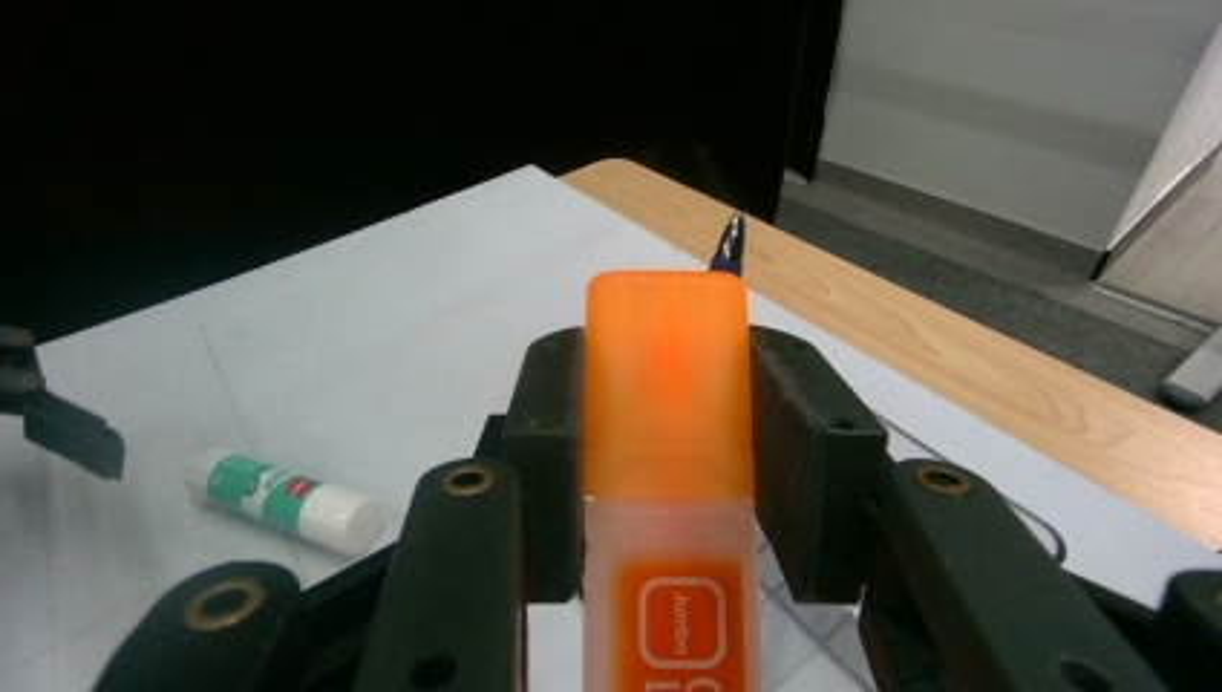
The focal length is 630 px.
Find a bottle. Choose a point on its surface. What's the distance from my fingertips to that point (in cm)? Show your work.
Where the fingertips would meet: at (659, 381), depth ≈ 11.2 cm
Bottle: at (324, 511), depth ≈ 27.0 cm
Ahead = object depth - fingertip depth = 27.0 - 11.2 = 15.8 cm
Right of the fingertips ≈ -13.2 cm
Down from the fingertips ≈ 6.6 cm
Total distance = √(ahead² + right² + down²) = √(15.8² + (-13.2)² + 6.6²) = 21.6 cm
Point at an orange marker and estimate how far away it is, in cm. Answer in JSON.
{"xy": [672, 601], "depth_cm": 7.4}
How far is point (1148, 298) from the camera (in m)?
1.360
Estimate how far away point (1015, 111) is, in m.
1.377
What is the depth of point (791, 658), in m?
0.231
